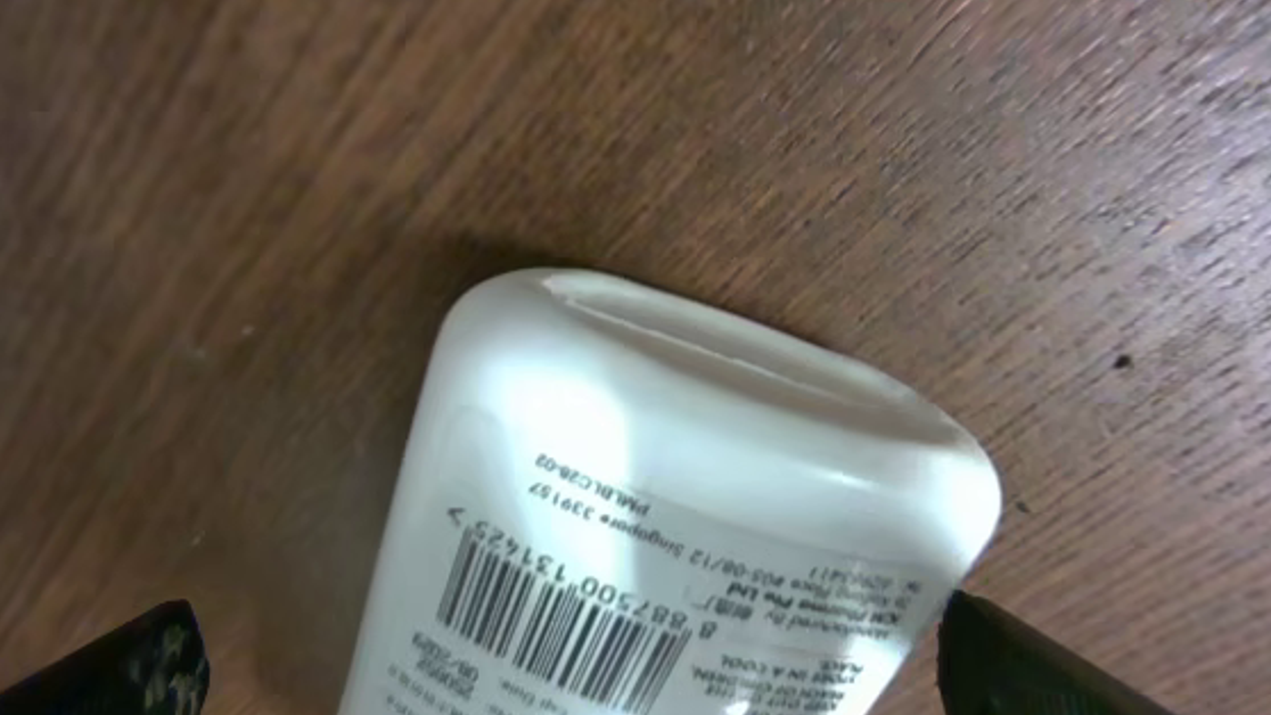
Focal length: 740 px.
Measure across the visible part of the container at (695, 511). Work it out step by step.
Actual size ~ 5.9 cm
Opposite edges: (393, 511), (911, 644)
Size in the image = sqrt((911 - 393)**2 + (644 - 511)**2) = 535 px
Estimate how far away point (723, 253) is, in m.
0.092
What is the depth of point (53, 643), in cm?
13.9
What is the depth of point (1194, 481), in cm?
9.4
